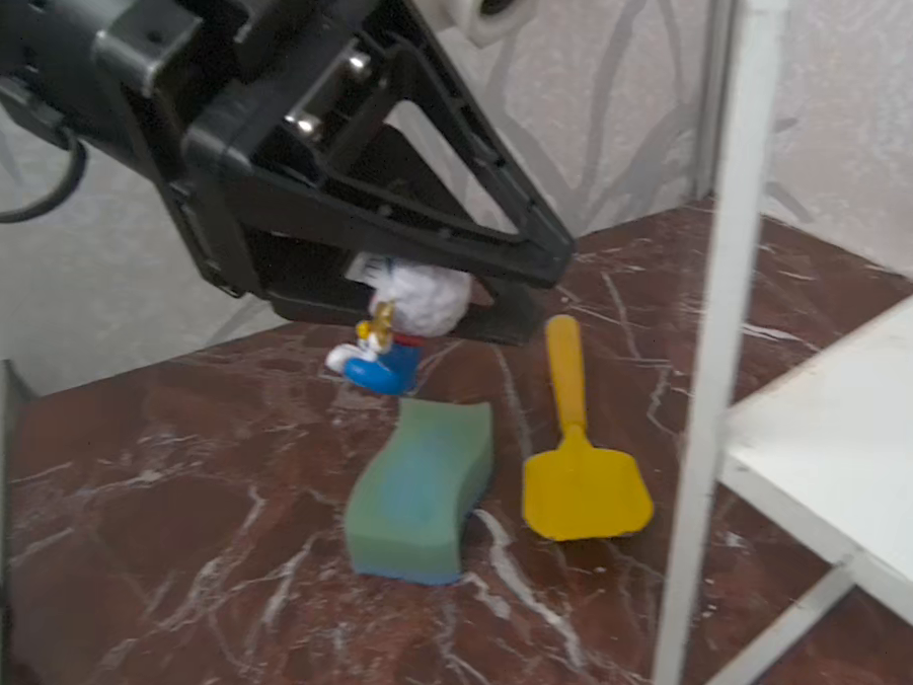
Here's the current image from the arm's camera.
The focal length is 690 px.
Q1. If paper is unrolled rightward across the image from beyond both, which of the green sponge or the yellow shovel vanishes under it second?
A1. The yellow shovel.

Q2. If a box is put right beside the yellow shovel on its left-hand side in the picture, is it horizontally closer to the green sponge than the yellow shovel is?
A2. Yes.

